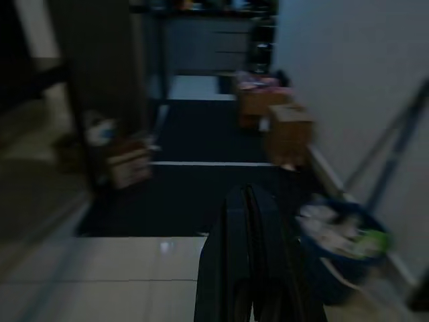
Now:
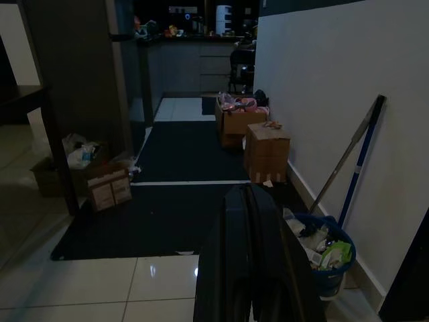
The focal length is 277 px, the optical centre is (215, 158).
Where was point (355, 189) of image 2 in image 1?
[389, 177]
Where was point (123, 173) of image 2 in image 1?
[143, 152]
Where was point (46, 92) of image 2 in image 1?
[68, 66]
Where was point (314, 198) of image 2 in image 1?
[338, 184]
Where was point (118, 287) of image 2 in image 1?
[142, 266]
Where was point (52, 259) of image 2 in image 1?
[75, 236]
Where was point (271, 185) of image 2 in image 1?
[292, 169]
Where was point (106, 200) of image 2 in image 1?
[126, 179]
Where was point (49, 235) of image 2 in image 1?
[70, 212]
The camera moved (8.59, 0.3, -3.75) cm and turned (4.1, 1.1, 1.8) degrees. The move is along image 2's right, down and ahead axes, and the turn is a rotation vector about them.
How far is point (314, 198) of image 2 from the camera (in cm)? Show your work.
Same point in image 1: (338, 184)
Lens distortion: small
Corrected for the turn = (338, 184) rotated by (-4.1, -1.1, -1.8) degrees = (334, 200)
Shift in x = 334 - 314 = 20 px
Pixels from centre = 334 - 215 = 119 px
Depth = (focal length · move right - pixels from centre · move ahead) / shift = (277 · 8.59 - 119 · (-3.75)) / 20 = (2379.43 - (-446.25)) / 20 = 2825.68 / 20 = 141.3 cm
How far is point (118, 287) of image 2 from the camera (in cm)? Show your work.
Same point in image 1: (142, 266)
Lens distortion: small
Corrected for the turn = (142, 266) rotated by (-4.1, -1.1, -1.8) degrees = (138, 293)
Shift in x = 138 - 118 = 20 px
Pixels from centre = 138 - 215 = -77 px
Depth = (focal length · move right - pixels from centre · move ahead) / shift = (277 · 8.59 - (-77) · (-3.75)) / 20 = (2379.43 - 288.75) / 20 = 2090.68 / 20 = 104.5 cm
